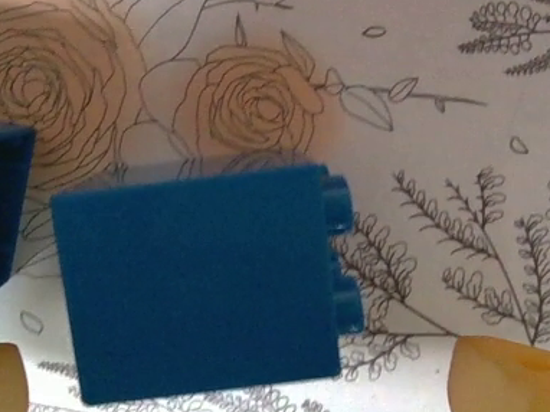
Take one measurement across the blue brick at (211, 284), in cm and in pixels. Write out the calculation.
Actual size ~ 3.1 cm
Opposite edges: (198, 178), (224, 389)
Size in the image = sqrt((224 - 198)**2 + (389 - 178)**2) = 213 px
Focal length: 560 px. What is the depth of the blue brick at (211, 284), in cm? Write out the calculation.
Depth = focal length * actual size / size in the image = 560 * 3.1 / 213 = 8.2 cm
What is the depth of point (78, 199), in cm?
7.9
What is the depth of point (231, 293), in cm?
8.0
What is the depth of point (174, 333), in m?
0.081
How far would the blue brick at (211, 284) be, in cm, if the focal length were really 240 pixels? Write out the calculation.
Depth = focal length * actual size / size in the image = 240 * 3.1 / 213 = 3.5 cm
